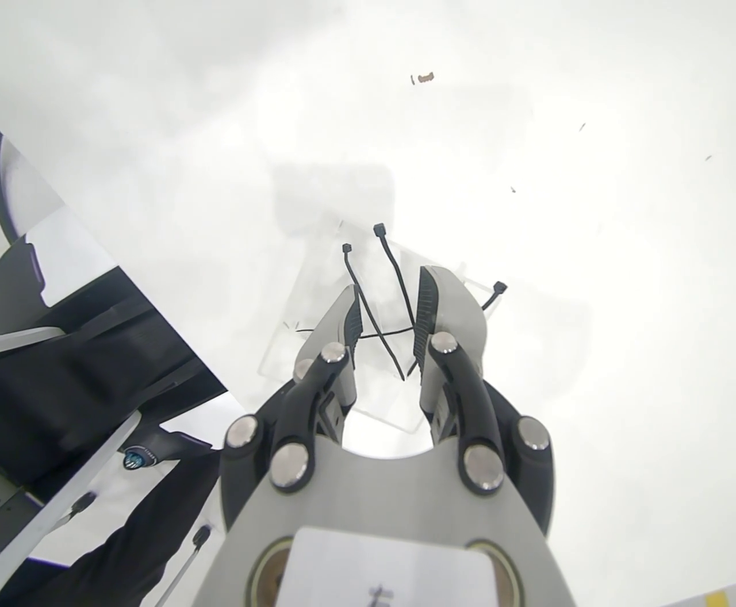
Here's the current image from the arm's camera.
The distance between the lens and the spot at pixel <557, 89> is 13.6 centimeters.
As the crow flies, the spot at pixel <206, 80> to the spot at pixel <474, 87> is 14.0 centimeters.
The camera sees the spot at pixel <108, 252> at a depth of 15.6 centimeters.
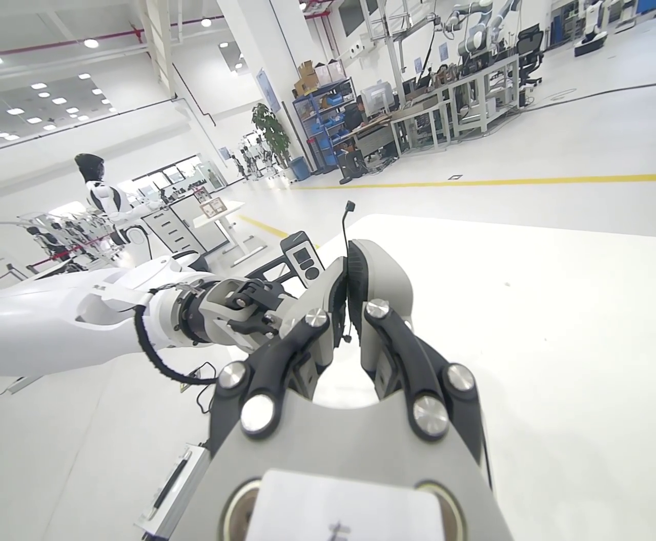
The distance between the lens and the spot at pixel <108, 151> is 497.9 centimeters.
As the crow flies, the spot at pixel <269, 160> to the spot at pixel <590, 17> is 660.1 centimeters.
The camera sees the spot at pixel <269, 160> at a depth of 567.1 centimeters.
